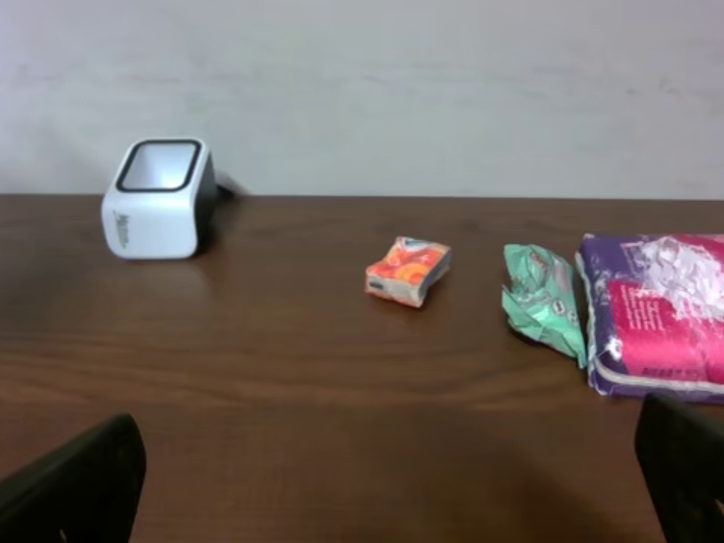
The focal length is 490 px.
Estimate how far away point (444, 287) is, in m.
0.446
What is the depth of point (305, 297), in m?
0.431
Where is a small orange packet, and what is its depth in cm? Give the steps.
Location: (411, 272)
Edge pixels: (377, 261), (438, 279)
Apparent size = sqrt((438 - 377)**2 + (279 - 261)**2) = 64 px
Actual size ~ 5.4 cm
Distance = focal length * actual size / apparent size = 490 * 5.4 / 64 = 41.3 cm
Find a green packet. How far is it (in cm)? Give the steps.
Location: (543, 299)
Edge pixels: (505, 313), (575, 301)
Apparent size = sqrt((575 - 505)**2 + (313 - 301)**2) = 71 px
Actual size ~ 5.4 cm
Distance = focal length * actual size / apparent size = 490 * 5.4 / 71 = 37.3 cm
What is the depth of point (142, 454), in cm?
9.6
